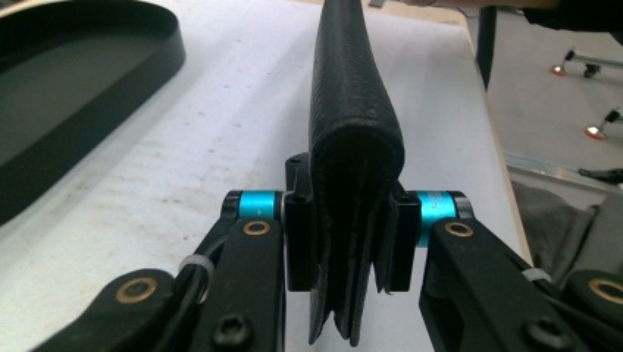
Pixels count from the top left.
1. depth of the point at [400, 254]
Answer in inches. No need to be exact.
It's 3in away.
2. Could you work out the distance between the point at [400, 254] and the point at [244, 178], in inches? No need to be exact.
That's roughly 6in.
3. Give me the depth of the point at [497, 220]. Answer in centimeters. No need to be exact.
The camera is 19cm from the point at [497, 220].
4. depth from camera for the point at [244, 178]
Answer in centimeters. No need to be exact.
Maybe 20cm.
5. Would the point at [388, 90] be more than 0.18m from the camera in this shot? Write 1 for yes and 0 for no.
1
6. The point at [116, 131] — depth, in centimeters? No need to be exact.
23cm from the camera.
